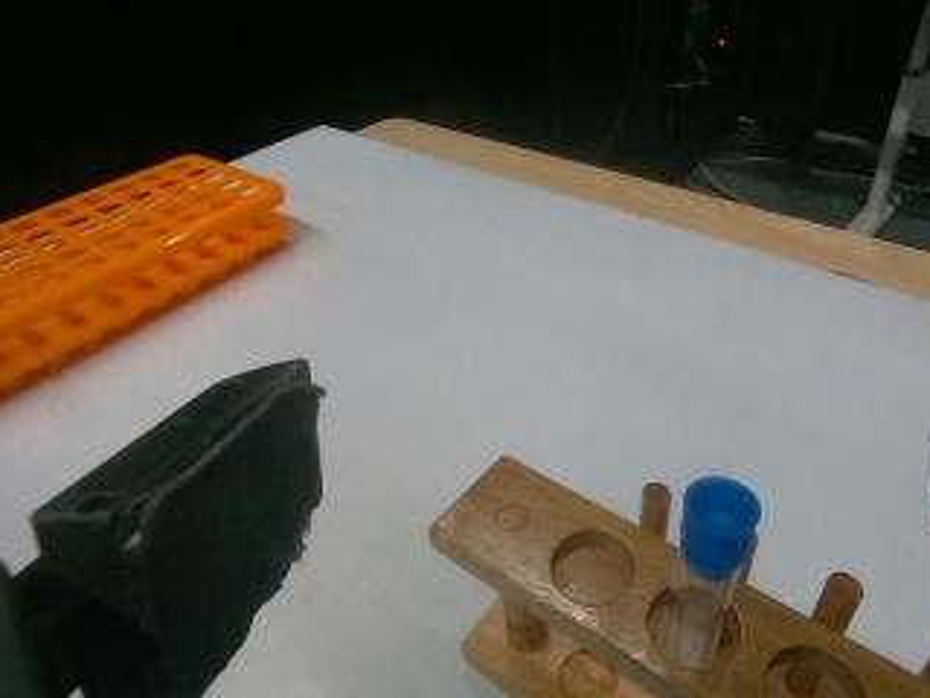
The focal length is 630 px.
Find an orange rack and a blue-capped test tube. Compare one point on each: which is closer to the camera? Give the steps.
Orange rack: at (71, 271), depth ≈ 37.4 cm
Blue-capped test tube: at (722, 516), depth ≈ 13.3 cm
Compare the depths: 13.3 < 37.4
Closer to the camera: blue-capped test tube
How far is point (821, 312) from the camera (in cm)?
38.8
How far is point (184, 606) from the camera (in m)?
0.061
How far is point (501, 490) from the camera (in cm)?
18.9
